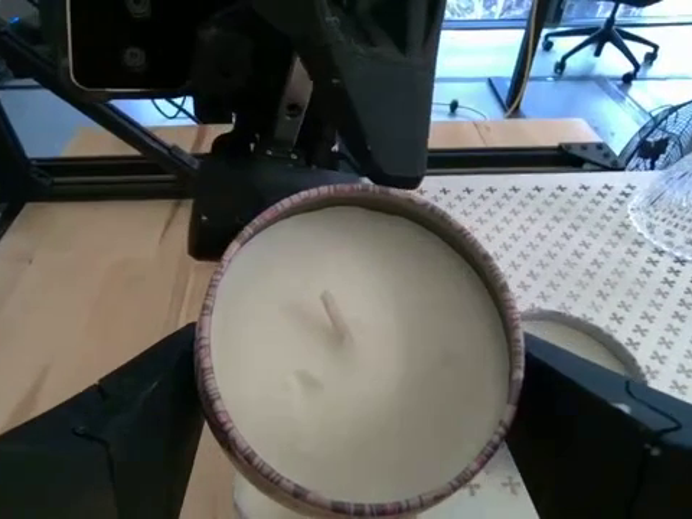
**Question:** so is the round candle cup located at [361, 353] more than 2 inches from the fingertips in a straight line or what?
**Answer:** Nope.

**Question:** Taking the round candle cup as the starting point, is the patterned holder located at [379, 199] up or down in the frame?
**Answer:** Up.

